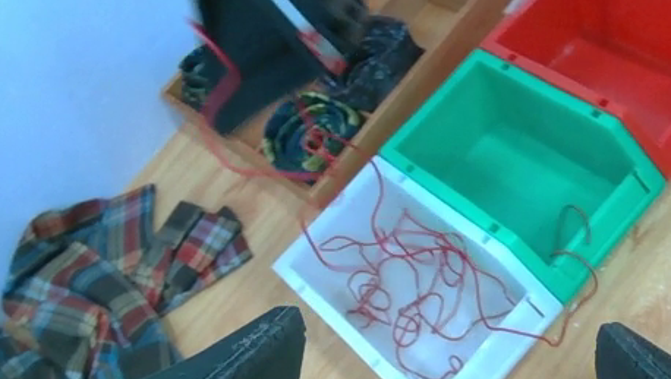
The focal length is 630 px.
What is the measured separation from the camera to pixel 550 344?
443 millimetres

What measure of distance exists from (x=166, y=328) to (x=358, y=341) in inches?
10.48

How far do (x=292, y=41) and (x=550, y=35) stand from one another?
350mm

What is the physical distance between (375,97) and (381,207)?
0.362ft

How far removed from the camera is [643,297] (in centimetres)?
42.8

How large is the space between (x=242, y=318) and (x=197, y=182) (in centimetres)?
17.9

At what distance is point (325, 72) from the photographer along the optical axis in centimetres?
28.8

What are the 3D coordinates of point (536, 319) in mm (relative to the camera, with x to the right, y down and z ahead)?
(140, 91, 421)

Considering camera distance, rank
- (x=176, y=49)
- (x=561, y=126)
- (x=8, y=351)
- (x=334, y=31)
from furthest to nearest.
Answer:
(x=176, y=49), (x=8, y=351), (x=561, y=126), (x=334, y=31)

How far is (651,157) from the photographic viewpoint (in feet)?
1.406

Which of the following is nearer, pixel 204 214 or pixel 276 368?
pixel 276 368

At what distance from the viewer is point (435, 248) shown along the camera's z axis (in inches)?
20.36

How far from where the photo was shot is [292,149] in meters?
0.601

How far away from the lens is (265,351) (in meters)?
0.124

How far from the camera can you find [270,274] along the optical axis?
1.962ft

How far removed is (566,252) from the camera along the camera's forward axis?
0.424 metres

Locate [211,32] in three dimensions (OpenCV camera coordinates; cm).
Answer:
(-5.4, -7.0, 30.7)

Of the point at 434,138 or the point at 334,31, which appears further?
the point at 434,138

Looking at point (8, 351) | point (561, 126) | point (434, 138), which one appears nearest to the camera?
point (561, 126)

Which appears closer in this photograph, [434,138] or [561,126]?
[561,126]

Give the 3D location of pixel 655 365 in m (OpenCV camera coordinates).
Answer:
(0.056, 0.031, 0.101)

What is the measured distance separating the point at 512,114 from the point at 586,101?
0.334 ft

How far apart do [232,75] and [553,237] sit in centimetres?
28.8
